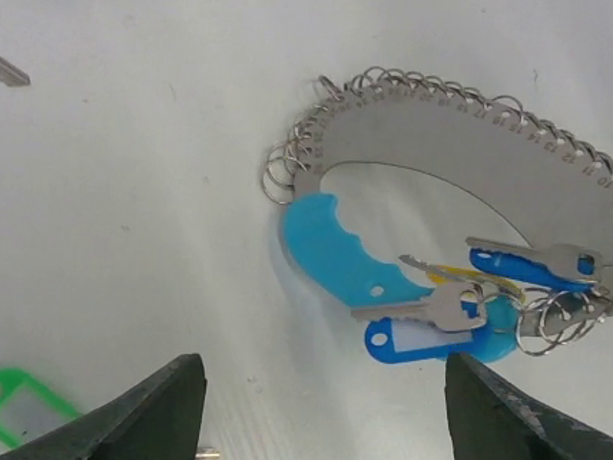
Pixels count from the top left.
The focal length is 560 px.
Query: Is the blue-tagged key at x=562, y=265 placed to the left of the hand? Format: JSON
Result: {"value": false}
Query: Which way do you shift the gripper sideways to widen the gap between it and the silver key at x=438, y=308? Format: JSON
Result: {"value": "left"}
